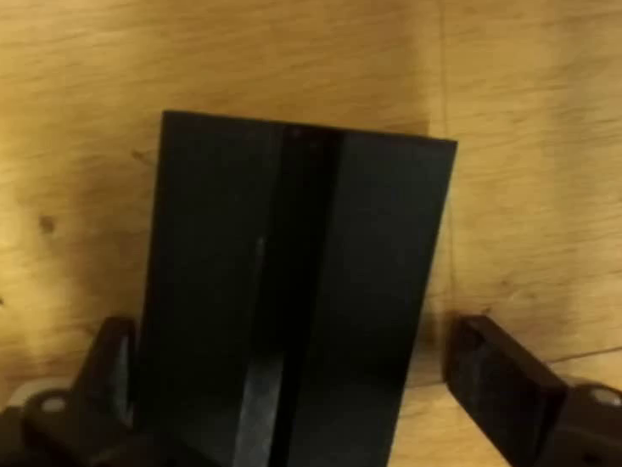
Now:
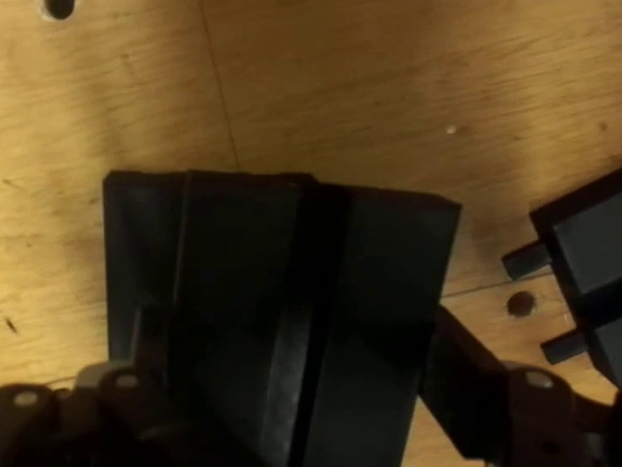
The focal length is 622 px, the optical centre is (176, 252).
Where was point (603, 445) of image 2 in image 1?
on the gripper
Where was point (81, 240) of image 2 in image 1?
hidden
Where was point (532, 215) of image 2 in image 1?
out of view
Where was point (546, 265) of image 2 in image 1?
out of view
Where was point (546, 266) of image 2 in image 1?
out of view
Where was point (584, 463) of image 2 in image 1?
on the gripper
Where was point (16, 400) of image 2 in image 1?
on the gripper
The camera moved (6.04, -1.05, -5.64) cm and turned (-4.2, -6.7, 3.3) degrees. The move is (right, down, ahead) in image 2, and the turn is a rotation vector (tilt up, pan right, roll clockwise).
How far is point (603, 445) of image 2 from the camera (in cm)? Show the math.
Match in image 1: it moves with the camera, so can't triangulate
Estimated depth ≈ 11.2 cm
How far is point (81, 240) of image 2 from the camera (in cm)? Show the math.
Match in image 1: hidden, so can't triangulate
Estimated depth ≈ 20.5 cm
